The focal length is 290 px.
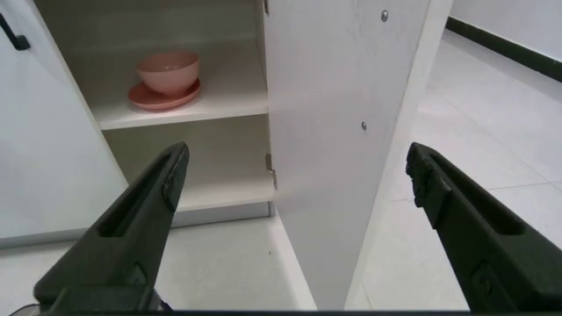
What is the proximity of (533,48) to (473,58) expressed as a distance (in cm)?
27.9

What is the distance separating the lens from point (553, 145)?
117.9cm

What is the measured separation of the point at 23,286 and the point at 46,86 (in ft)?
1.94

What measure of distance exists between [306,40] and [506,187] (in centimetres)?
106.8

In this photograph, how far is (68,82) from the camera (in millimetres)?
526

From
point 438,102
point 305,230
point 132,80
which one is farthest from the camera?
point 438,102

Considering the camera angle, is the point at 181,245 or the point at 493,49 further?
the point at 493,49

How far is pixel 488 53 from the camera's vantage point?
1.78 meters

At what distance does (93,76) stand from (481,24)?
2.25 meters

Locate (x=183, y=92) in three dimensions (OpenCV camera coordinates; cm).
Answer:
(-22.0, -15.3, 66.2)

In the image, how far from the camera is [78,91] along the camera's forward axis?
550mm

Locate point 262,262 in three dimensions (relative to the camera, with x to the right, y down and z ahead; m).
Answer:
(-0.044, 0.288, 0.797)

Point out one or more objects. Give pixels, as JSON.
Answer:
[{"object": "bowl", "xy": [167, 71]}]

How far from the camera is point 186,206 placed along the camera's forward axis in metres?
0.80

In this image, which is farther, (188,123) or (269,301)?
(188,123)

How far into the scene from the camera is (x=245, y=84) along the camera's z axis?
712mm

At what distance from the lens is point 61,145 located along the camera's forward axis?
606 mm

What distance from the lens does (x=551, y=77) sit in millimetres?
1538
